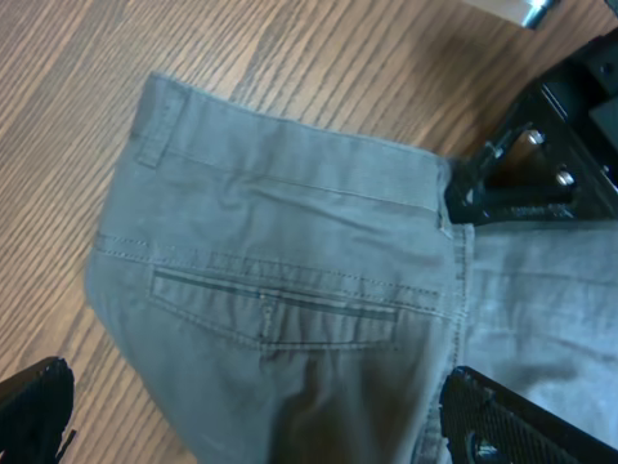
- the wrinkled grey cloth @ (x=298, y=297) L/R: Right
- TCP to the wrinkled grey cloth @ (x=298, y=297) along tool axis: 15.0cm
